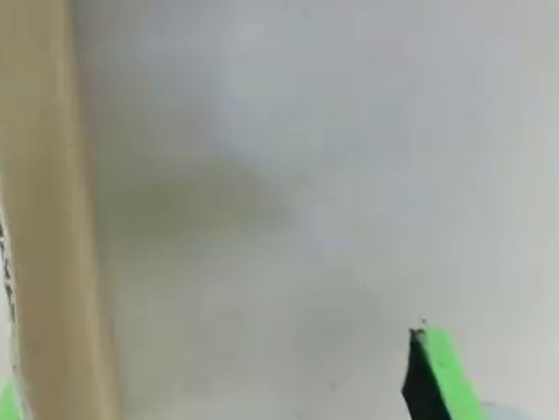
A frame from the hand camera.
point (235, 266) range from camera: 33.5 cm
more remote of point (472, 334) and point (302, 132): point (472, 334)
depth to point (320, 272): 34.7 cm
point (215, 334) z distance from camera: 34.0 cm
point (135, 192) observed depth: 31.4 cm
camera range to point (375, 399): 37.3 cm
